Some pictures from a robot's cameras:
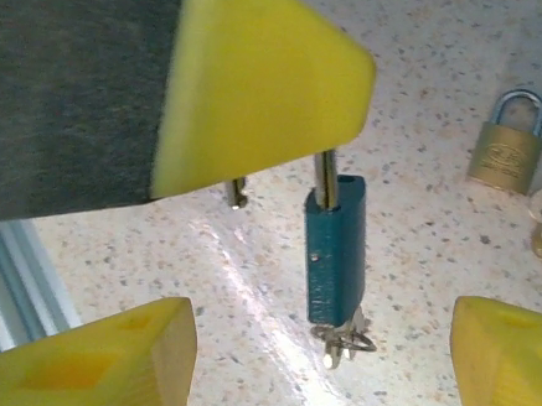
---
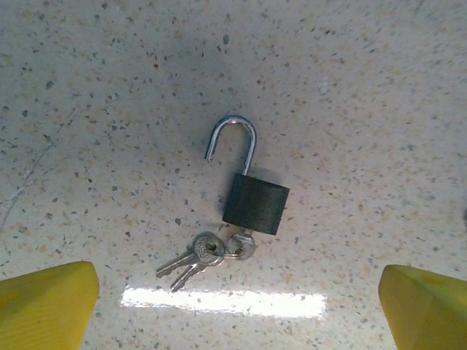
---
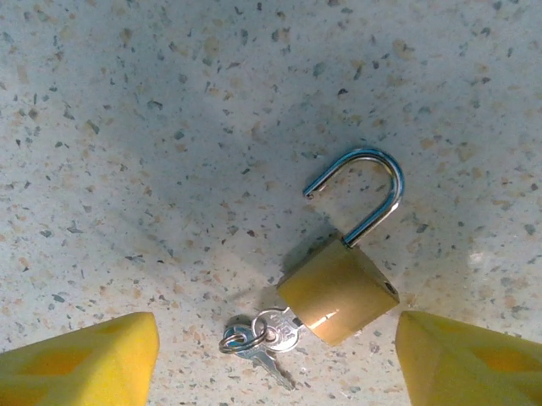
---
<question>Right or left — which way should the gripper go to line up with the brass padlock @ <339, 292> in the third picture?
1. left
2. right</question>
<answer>2</answer>
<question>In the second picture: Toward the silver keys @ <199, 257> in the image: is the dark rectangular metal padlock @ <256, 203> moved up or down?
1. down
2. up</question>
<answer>1</answer>
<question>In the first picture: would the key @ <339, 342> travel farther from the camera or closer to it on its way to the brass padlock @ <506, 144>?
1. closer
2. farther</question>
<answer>2</answer>
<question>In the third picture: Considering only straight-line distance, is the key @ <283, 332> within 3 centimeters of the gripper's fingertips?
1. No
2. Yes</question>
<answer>2</answer>
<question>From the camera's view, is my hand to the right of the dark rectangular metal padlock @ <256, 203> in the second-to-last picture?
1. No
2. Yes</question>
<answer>1</answer>
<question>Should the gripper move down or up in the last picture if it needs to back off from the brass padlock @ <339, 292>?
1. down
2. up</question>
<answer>1</answer>
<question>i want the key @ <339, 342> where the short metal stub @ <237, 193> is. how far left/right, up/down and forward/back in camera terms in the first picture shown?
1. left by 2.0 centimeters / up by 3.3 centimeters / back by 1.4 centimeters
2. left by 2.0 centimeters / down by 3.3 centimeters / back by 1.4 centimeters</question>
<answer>1</answer>
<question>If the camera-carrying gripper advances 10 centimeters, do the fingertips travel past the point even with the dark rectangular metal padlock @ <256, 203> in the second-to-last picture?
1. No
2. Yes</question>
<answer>2</answer>
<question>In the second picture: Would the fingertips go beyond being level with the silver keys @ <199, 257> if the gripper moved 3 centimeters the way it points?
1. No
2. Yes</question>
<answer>1</answer>
